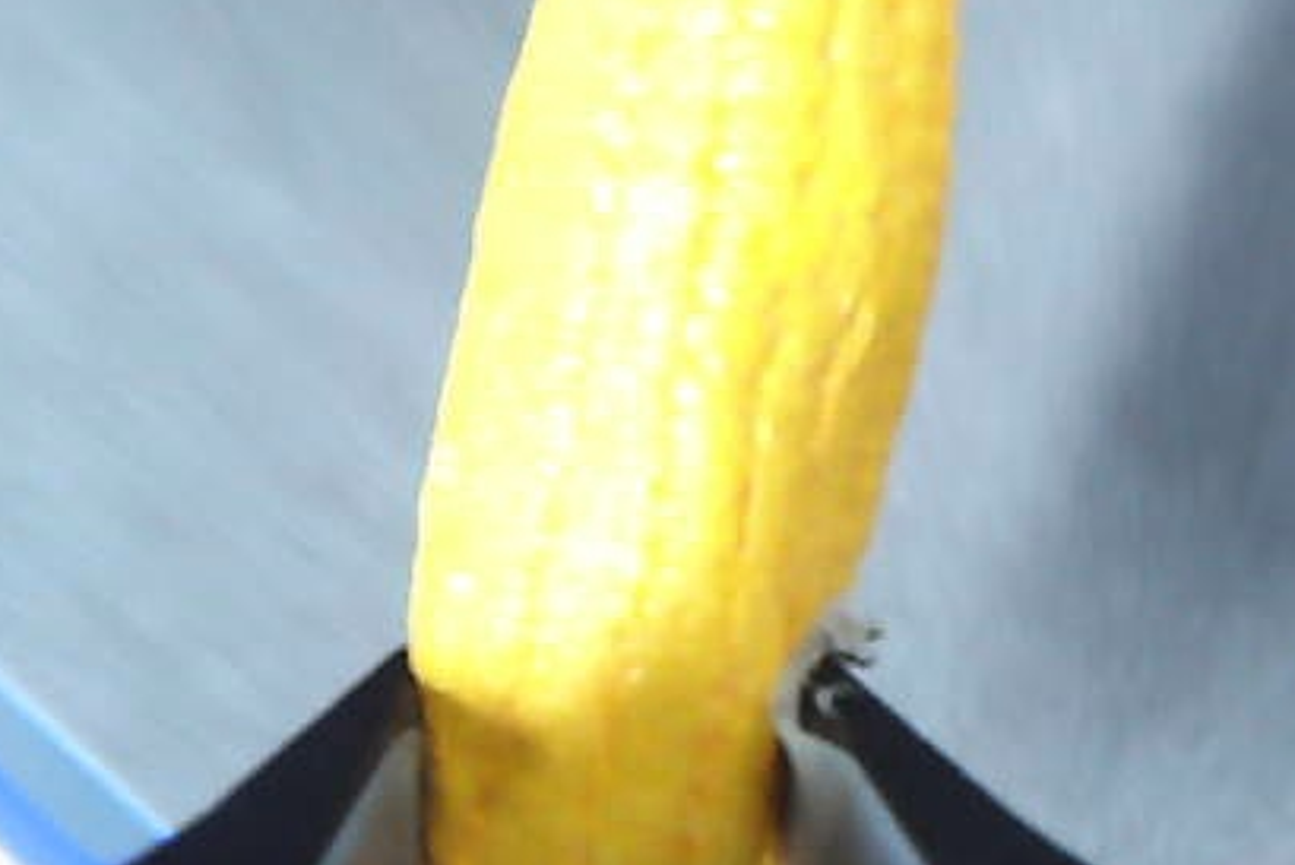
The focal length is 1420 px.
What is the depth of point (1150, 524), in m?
0.263
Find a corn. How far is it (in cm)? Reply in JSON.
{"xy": [679, 353], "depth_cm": 10.4}
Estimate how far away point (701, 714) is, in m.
0.108
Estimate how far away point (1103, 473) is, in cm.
26.6
